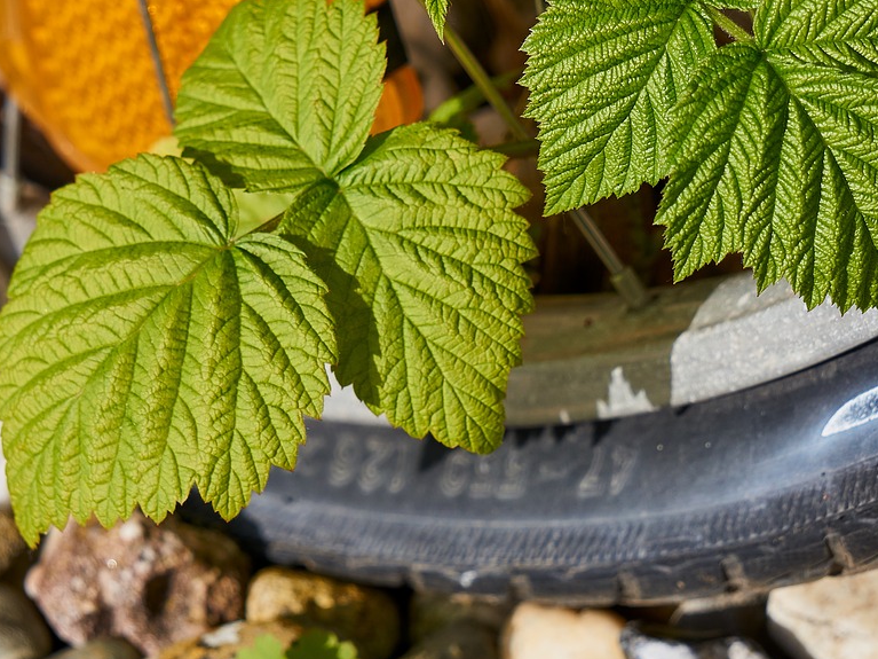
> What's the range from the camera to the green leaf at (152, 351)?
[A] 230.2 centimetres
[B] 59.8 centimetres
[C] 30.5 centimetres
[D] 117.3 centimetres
[C] 30.5 centimetres
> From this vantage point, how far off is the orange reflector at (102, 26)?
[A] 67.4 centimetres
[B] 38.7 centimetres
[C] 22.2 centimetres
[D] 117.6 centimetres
[B] 38.7 centimetres
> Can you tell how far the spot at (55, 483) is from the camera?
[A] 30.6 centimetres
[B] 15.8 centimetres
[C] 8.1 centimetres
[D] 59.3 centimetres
[A] 30.6 centimetres
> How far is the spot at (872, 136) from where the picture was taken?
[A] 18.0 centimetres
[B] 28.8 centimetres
[B] 28.8 centimetres
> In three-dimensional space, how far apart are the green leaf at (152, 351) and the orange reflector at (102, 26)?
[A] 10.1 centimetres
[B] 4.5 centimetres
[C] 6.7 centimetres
[A] 10.1 centimetres
